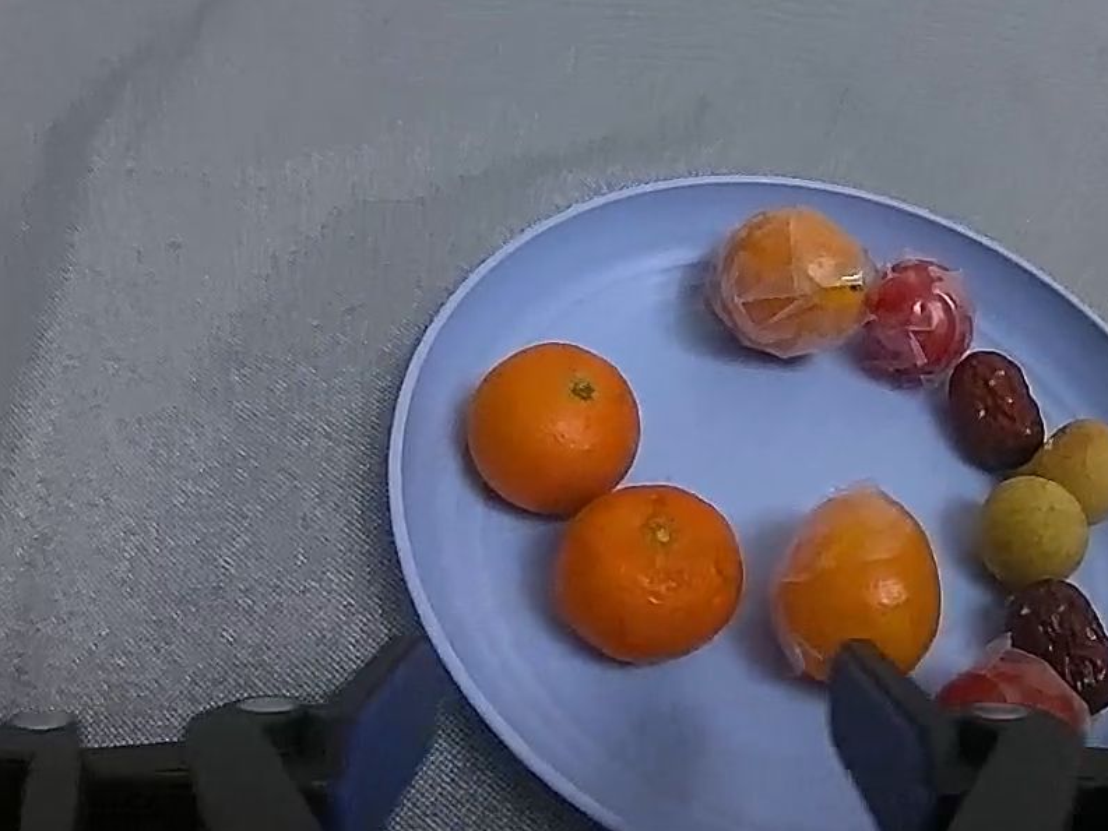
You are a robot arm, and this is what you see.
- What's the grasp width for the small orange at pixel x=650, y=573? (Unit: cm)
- approximately 3.8 cm
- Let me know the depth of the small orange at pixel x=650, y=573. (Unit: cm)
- approximately 20.3 cm
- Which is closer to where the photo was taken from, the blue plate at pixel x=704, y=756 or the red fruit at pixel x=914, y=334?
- the blue plate
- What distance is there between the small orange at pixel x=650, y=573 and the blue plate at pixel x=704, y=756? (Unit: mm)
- approximately 41 mm
